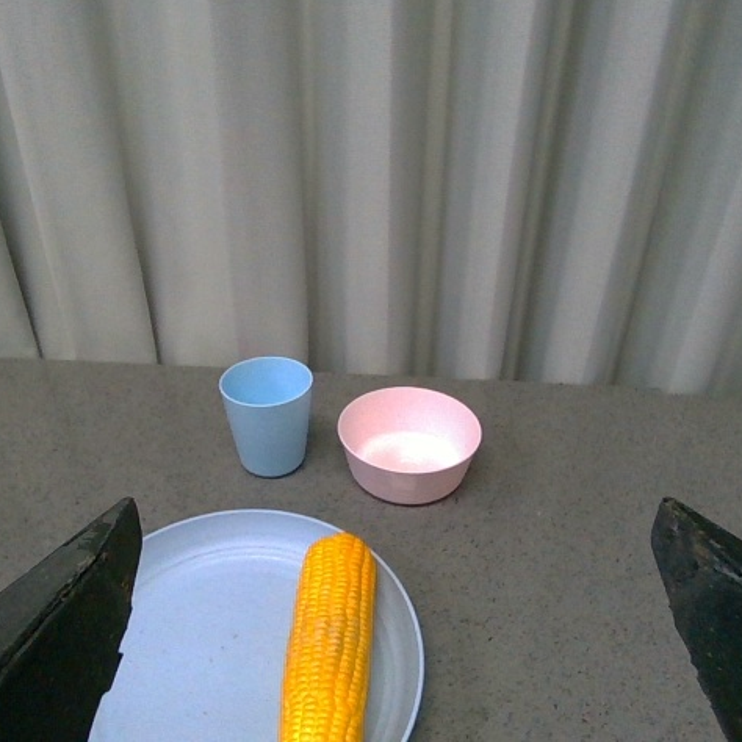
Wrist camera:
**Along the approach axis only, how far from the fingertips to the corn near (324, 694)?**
About 117 millimetres, forward only.

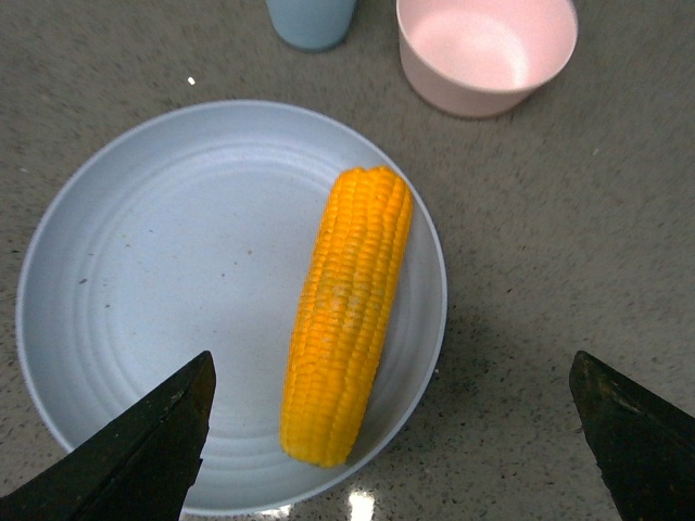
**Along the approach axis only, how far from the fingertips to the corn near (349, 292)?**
About 98 millimetres, forward only.

